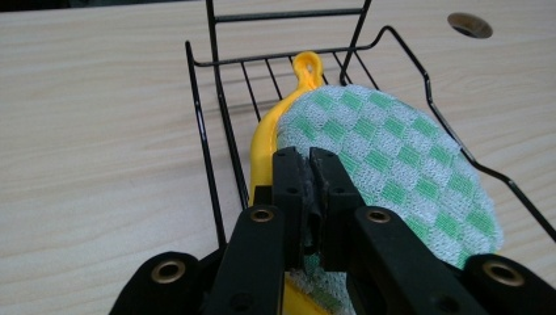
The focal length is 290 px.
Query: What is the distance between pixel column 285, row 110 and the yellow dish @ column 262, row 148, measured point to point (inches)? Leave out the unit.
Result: 1.3
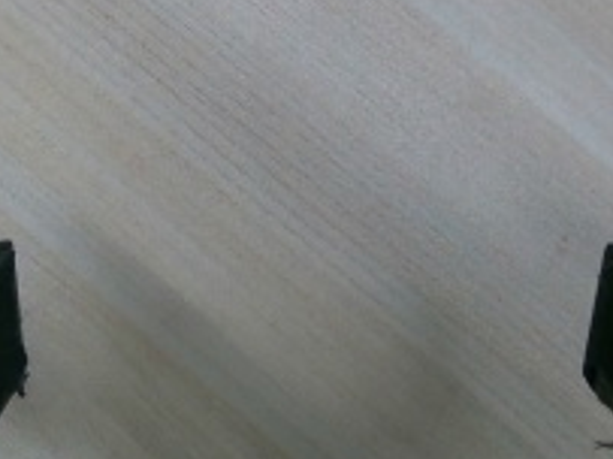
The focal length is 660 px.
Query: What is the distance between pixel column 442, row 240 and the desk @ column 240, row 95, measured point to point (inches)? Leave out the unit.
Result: 1.8
